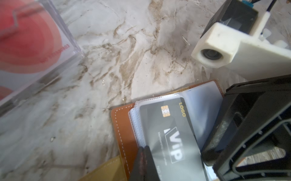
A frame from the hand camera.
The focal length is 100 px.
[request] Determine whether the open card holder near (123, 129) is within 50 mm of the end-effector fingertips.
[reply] yes
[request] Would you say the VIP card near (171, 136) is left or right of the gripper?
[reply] right
